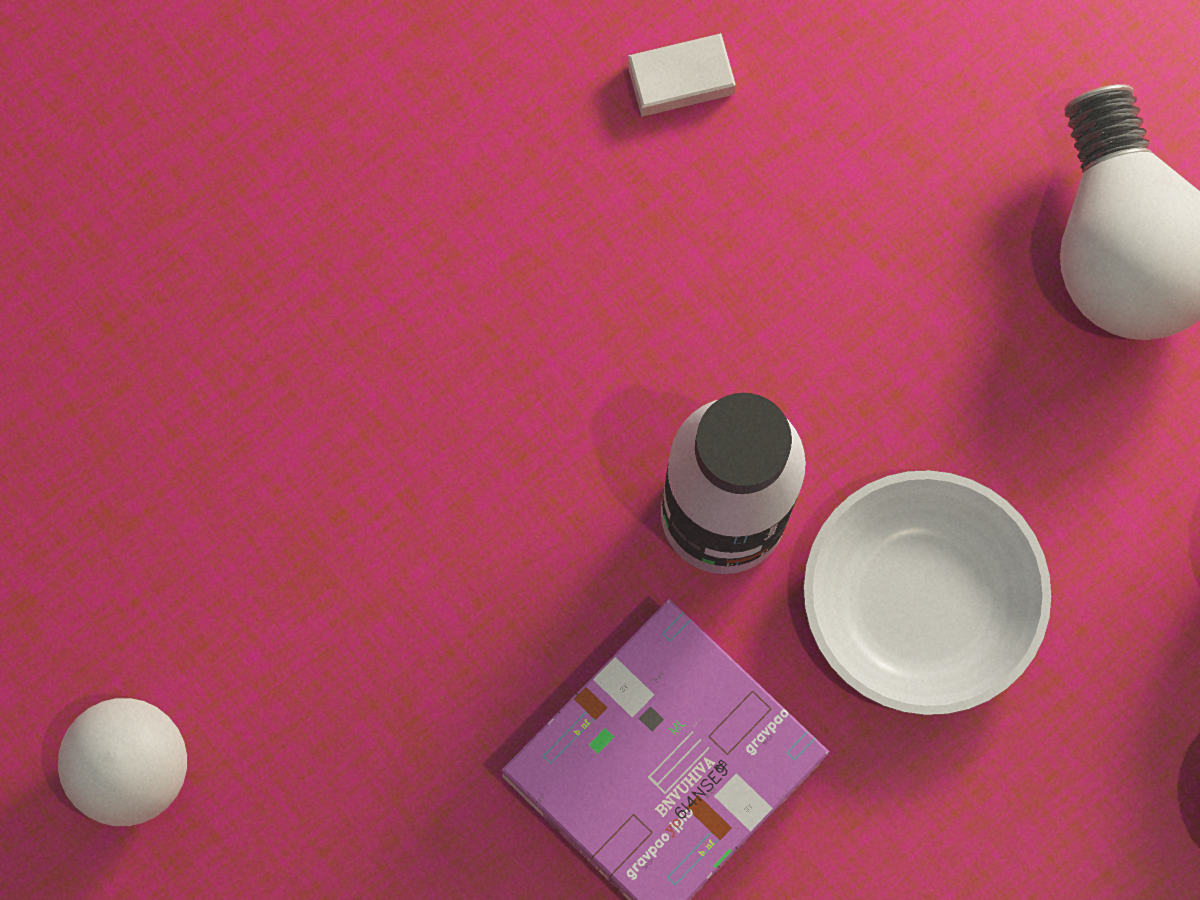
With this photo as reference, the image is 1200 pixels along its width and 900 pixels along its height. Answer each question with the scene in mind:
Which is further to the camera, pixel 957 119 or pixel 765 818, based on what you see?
pixel 957 119

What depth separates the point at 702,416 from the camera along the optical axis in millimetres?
930

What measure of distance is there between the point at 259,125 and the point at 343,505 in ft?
0.472

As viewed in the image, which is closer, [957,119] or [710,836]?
[710,836]

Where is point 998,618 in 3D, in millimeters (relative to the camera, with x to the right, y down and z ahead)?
(138, 58, 1028)

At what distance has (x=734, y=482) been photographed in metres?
0.925

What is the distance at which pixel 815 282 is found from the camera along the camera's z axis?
105.9 centimetres

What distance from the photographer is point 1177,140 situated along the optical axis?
1.073 metres

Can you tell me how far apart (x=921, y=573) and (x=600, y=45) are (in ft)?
0.739

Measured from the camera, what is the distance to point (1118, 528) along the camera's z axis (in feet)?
3.415

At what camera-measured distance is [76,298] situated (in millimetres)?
1053

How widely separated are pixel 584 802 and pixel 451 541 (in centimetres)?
10.7

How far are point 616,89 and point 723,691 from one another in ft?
0.746

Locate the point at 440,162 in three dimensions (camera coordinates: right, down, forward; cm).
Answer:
(-5.7, -10.4, 106.7)

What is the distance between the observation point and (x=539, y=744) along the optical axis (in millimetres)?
996

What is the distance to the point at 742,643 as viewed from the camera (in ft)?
3.378
